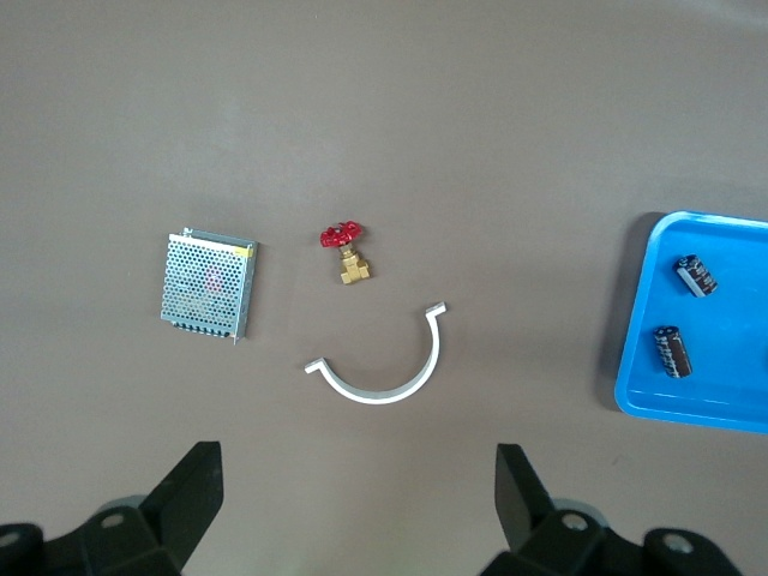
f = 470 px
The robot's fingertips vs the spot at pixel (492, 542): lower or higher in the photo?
In the photo, the robot's fingertips appear higher than the spot at pixel (492, 542).
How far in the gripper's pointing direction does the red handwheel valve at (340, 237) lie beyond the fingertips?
15.7 inches.
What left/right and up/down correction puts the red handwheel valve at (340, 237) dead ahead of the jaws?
Jog 1.8 inches left and 3.7 inches up.
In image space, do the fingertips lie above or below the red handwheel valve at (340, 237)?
In the photo, the fingertips are below the red handwheel valve at (340, 237).
